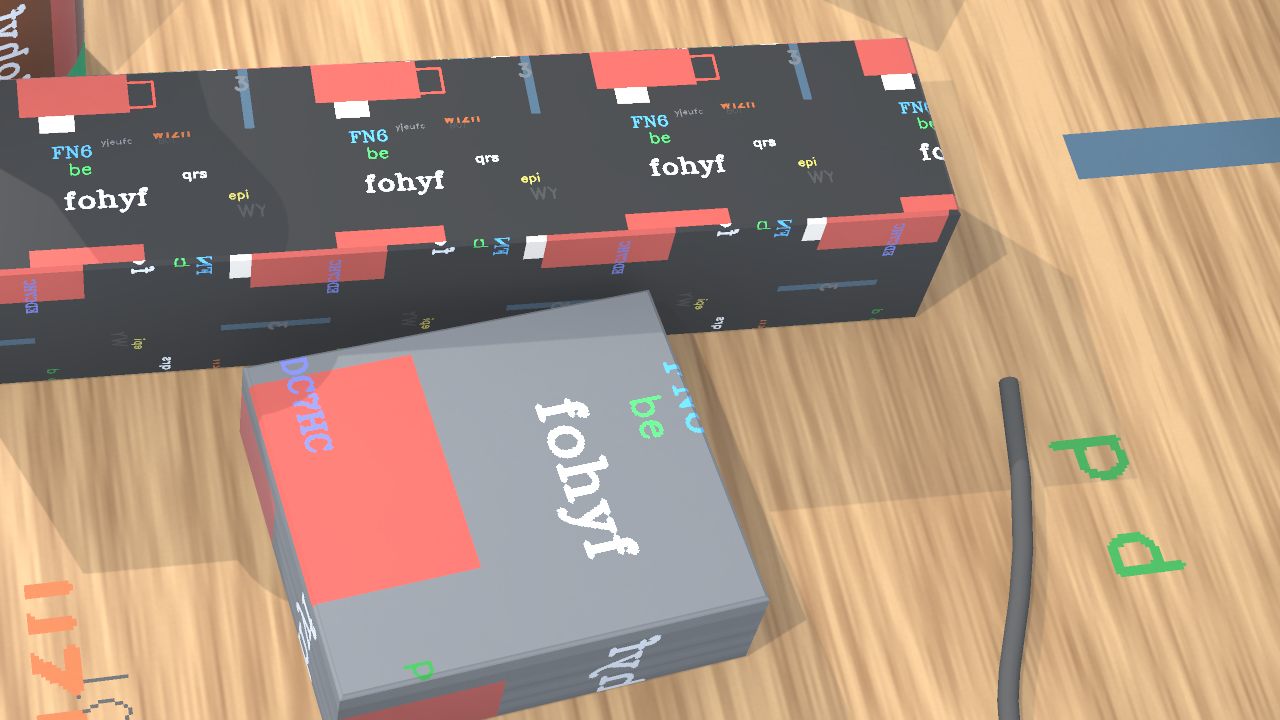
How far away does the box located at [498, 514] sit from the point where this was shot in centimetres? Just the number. 45.6
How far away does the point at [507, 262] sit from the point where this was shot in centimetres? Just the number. 47.8
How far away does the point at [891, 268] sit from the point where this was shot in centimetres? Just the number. 50.6
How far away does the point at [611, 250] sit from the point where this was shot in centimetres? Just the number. 48.1
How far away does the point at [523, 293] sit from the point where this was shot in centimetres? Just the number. 48.8
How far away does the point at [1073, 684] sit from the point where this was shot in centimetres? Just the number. 48.4
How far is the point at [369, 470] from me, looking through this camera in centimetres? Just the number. 45.6
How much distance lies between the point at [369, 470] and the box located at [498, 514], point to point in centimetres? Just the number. 2.5
